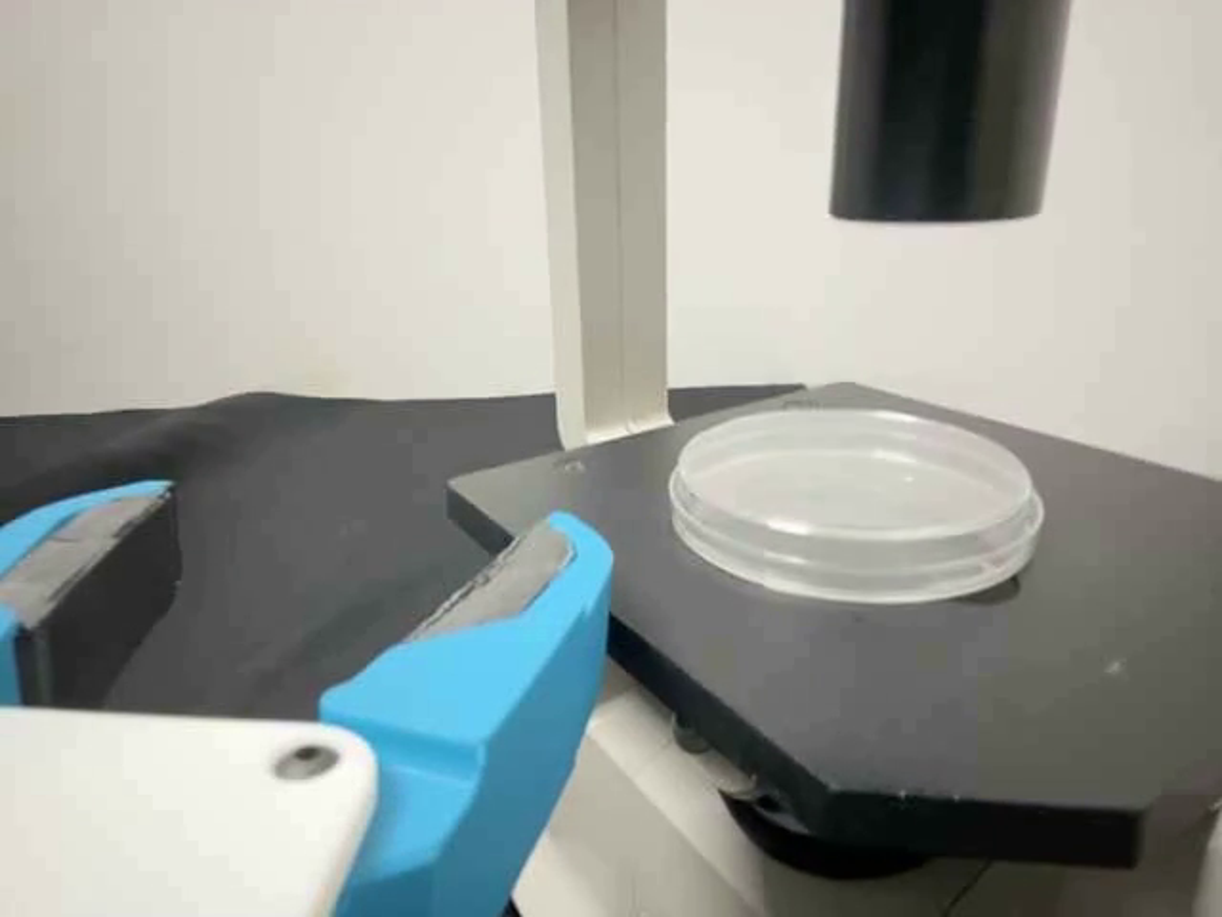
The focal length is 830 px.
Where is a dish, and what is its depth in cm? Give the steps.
Pixel: (854, 501)
Edges: (671, 507), (1043, 507)
Apparent span = 1043 - 671 = 372 px
Actual span ≈ 9.1 cm
Distance from the camera = focal length · actual span / apparent span = 830 · 9.1 / 372 = 20.3 cm
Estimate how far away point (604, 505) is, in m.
0.241
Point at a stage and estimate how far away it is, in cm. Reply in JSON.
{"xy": [993, 709], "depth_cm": 15.0}
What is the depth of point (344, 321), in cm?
102.2
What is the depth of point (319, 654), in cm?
53.1
